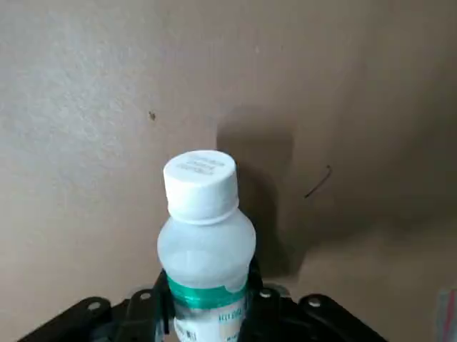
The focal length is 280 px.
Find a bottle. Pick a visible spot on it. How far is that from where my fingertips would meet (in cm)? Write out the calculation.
Where the fingertips would meet: pixel (214, 268), depth: about 15.6 cm
Bottle: pixel (207, 238), depth: about 11.5 cm
Forward = object depth - fingertip depth = 11.5 - 15.6 = -4.1 cm
Right of the fingertips: about -0.1 cm
Down from the fingertips: about -2.7 cm
Distance = sqrt(forward^2 + right^2 + down^2) = sqrt((-4.1)^2 + (-0.1)^2 + (-2.7)^2) = 4.9 cm
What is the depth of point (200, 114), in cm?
12.6
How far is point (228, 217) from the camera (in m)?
0.119
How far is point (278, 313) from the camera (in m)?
0.094
